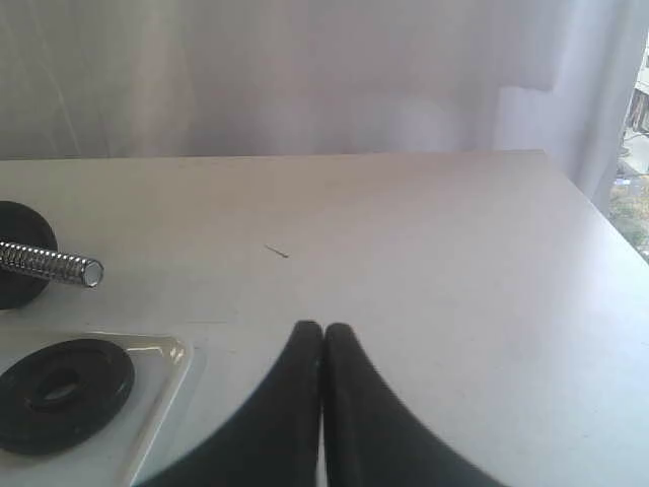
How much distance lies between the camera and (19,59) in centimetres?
68.2

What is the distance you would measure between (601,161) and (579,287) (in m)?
0.373

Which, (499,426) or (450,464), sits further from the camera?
(499,426)

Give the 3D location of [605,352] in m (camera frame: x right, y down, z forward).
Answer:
(0.189, 0.088, 0.338)

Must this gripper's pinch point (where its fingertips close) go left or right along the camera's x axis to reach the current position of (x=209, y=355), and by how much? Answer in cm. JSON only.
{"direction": "left", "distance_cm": 8.2}

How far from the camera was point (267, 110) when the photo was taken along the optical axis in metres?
0.696

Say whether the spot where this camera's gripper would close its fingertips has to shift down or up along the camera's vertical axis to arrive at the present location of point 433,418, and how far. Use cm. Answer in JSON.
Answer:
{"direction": "down", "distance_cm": 8.7}

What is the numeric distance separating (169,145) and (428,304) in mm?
489

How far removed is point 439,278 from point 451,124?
0.331 metres

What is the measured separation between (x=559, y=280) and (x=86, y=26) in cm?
63.3

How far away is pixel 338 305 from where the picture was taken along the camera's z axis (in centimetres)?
40.1

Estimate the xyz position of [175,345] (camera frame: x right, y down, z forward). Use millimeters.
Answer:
(-109, 92, 372)

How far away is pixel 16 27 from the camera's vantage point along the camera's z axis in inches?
26.06

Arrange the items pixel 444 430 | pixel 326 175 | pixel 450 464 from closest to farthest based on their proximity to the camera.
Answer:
pixel 450 464, pixel 444 430, pixel 326 175

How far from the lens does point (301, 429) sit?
7.2cm

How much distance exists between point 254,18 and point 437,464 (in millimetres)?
650

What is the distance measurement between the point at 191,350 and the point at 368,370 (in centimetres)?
29.7

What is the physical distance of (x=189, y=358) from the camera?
0.357 m

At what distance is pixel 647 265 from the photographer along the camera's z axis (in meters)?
0.418

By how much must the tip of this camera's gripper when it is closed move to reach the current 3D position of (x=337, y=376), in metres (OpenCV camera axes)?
(0.003, -0.004, -0.030)

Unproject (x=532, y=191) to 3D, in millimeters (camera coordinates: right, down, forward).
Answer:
(228, -33, 546)

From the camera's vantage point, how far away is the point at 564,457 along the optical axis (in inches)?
10.81

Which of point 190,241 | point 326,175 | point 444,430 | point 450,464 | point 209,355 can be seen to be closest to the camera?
point 450,464

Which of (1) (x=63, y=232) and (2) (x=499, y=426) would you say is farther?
(1) (x=63, y=232)

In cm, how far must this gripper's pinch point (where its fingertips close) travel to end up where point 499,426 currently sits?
22.1

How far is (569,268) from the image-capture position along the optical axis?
42.2cm

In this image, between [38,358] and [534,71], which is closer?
[38,358]
